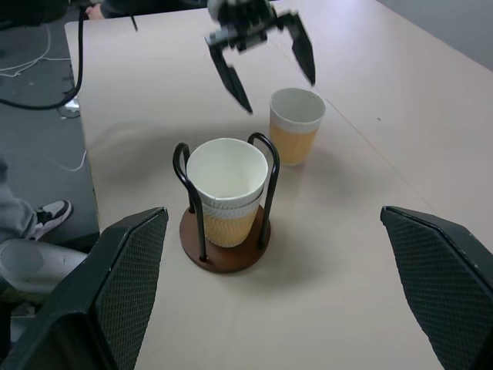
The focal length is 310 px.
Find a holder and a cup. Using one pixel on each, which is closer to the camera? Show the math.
Holder: at (214, 258), depth ≈ 32.3 cm
Cup: at (296, 108), depth ≈ 40.3 cm
Depths: 32.3 < 40.3
Answer: holder
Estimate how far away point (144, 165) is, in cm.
41.2
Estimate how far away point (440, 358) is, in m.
0.073
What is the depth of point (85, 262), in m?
0.067
